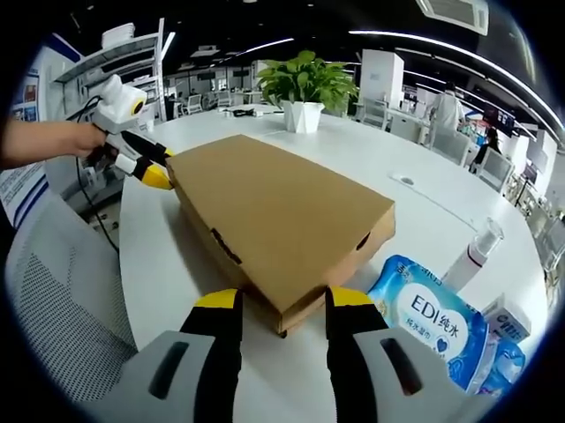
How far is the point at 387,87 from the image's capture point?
12.687 ft

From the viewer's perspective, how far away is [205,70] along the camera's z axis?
504.0 centimetres

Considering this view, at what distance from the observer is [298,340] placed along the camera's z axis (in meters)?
0.144

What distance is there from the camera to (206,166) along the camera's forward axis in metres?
0.219

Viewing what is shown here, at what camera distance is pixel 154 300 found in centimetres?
16.2

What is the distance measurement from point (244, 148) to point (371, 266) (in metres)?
0.243

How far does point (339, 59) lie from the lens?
4.517 meters

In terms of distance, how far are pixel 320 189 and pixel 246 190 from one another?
70 mm

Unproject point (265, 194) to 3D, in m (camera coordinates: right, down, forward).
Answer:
(-0.016, -0.013, 0.167)

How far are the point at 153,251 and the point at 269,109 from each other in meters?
1.274

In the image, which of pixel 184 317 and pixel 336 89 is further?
pixel 336 89

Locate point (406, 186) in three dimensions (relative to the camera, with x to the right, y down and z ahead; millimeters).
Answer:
(301, -54, 383)

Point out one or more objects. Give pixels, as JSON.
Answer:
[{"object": "spray bottle", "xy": [473, 256]}, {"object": "grey mesh chair", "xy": [62, 317]}]

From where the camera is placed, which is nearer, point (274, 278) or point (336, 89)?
point (274, 278)

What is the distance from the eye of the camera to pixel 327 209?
0.149 m

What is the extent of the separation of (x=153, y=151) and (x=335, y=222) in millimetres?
305

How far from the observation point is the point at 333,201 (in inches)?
6.23

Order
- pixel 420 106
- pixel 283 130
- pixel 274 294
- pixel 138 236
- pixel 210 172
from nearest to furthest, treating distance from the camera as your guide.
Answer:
pixel 274 294
pixel 210 172
pixel 138 236
pixel 283 130
pixel 420 106
